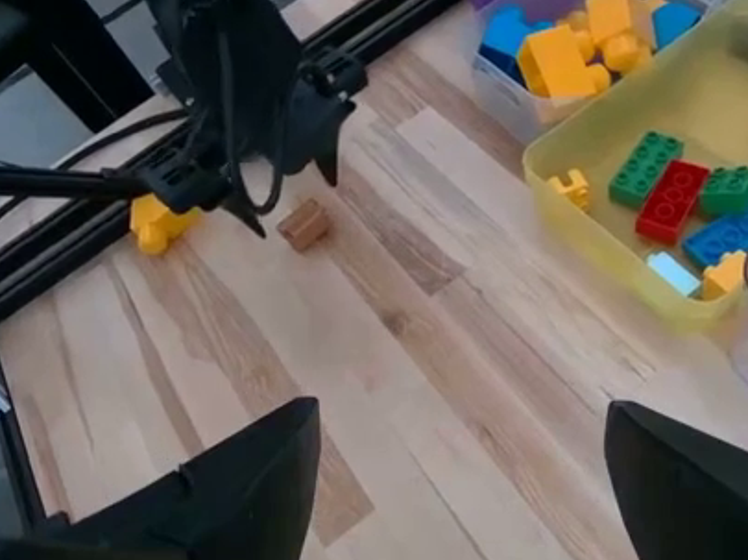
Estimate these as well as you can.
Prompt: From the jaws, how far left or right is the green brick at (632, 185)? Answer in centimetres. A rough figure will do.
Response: right 17 cm

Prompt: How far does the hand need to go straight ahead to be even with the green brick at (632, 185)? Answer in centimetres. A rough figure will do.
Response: about 39 cm

